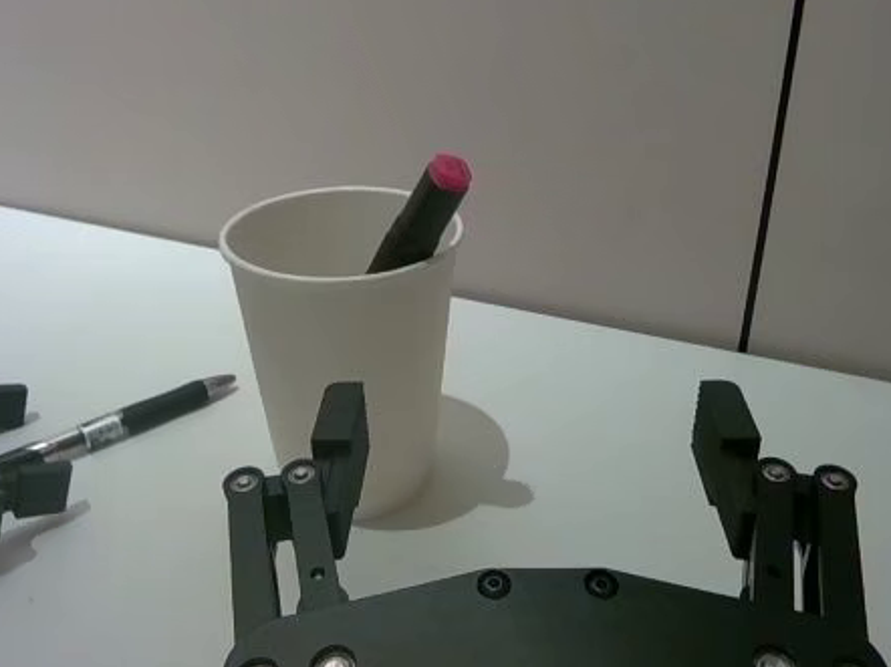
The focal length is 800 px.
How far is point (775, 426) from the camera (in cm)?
37.2
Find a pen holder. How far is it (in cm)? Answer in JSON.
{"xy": [327, 321], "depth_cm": 26.3}
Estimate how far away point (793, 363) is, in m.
0.42
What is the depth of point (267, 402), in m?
0.30
